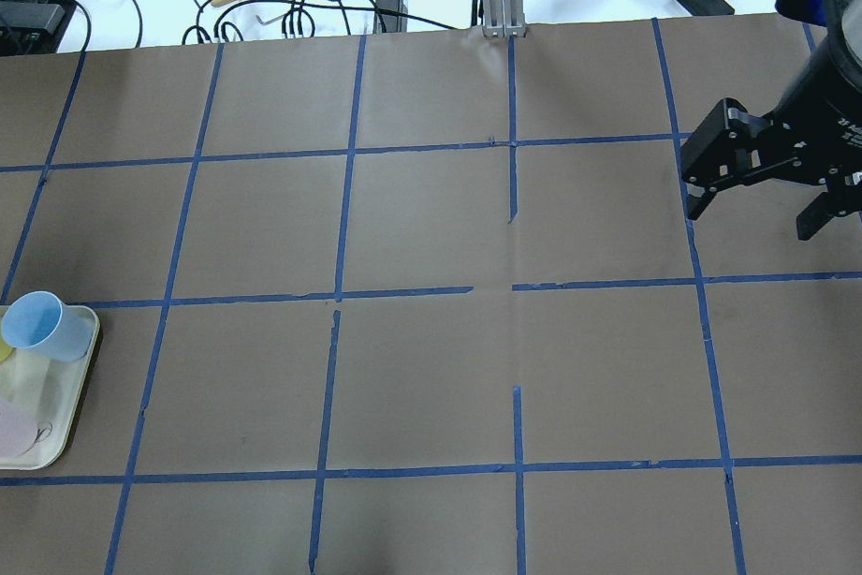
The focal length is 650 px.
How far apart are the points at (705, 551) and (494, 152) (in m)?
0.607
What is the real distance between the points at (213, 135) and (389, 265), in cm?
38.2
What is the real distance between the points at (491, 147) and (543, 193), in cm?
11.3
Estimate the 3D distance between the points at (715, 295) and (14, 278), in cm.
98.5
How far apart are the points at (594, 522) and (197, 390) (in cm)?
52.7
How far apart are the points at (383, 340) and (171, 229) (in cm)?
36.8
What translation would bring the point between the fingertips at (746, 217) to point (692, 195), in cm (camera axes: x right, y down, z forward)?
-5.1, -1.3, -2.9
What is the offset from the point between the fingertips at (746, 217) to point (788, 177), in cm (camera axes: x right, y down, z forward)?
0.5, -2.0, -6.4
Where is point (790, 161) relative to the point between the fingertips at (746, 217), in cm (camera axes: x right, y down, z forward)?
-0.5, -2.5, -9.0
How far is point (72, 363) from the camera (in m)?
0.867
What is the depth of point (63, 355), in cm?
85.5
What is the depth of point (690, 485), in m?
0.766
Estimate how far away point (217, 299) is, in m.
0.903
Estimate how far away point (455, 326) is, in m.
0.865
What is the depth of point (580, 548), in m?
0.743
